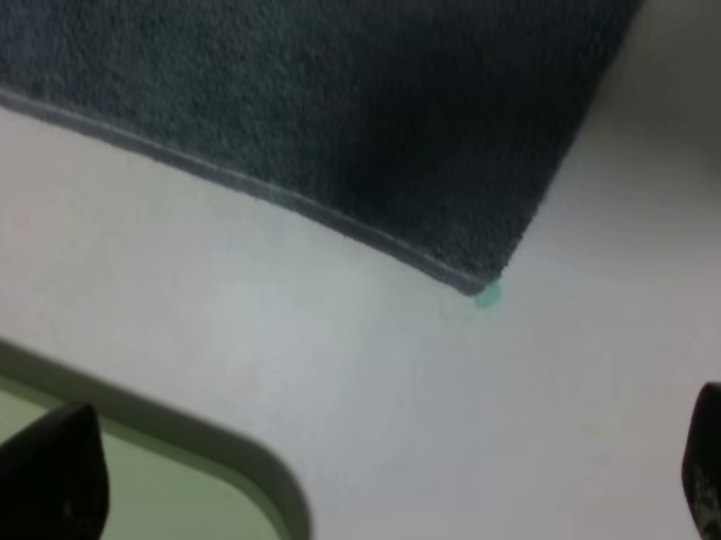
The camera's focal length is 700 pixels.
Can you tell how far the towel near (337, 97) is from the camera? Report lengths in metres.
0.203 m
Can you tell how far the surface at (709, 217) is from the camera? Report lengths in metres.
0.186 m
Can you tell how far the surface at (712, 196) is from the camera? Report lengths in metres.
0.185 m
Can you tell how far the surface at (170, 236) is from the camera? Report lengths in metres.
0.225 m
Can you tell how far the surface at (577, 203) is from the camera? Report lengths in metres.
0.193 m
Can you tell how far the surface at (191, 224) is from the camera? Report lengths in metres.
0.222 m
